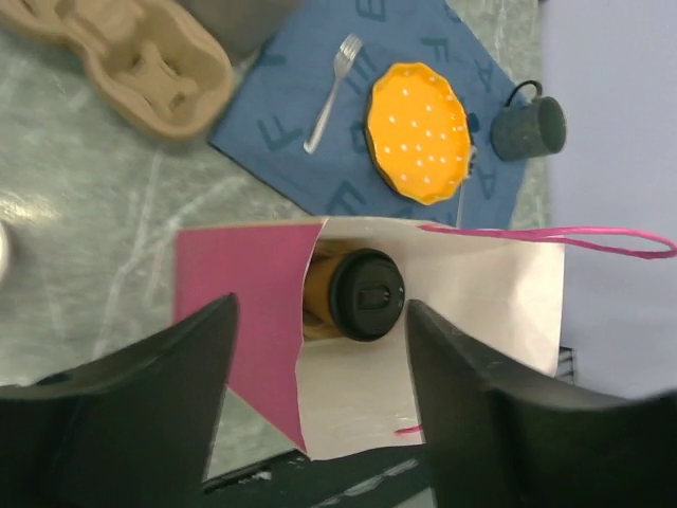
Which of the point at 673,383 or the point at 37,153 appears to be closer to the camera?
the point at 37,153

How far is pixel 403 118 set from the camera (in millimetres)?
575

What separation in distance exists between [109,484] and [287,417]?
0.131 meters

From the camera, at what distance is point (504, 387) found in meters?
0.072

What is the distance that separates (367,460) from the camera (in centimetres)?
53.7

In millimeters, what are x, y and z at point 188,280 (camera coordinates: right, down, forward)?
(-131, 21, 365)

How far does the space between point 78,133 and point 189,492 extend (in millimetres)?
364

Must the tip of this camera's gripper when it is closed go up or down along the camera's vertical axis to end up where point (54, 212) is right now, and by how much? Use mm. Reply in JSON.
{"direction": "up", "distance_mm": 56}

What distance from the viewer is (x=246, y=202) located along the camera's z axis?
452mm

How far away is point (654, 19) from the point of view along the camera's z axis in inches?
27.20

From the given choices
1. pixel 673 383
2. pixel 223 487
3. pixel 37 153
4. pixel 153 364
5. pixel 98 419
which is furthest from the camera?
pixel 673 383

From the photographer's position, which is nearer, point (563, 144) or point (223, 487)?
point (223, 487)

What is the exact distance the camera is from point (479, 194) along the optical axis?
0.679 m

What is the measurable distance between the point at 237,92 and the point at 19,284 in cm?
27.1

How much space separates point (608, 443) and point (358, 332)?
35.2 cm

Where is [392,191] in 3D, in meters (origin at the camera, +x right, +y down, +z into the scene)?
(0.077, -0.090, 0.569)

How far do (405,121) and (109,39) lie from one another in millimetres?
375

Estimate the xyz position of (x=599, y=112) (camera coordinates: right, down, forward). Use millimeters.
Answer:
(491, -270, 767)

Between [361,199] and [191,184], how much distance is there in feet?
0.702

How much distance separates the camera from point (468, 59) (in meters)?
0.668

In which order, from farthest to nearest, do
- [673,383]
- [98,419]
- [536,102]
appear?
1. [673,383]
2. [536,102]
3. [98,419]

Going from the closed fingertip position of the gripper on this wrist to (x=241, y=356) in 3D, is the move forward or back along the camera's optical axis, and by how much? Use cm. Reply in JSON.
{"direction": "forward", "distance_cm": 9.5}

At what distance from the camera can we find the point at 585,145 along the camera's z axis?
31.16 inches

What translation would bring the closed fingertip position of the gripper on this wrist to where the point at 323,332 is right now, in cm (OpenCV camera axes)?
(-0.9, 6.3, 29.0)

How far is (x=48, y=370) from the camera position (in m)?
0.348

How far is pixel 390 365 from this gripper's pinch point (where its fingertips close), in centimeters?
23.5

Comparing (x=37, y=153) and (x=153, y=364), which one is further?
(x=37, y=153)
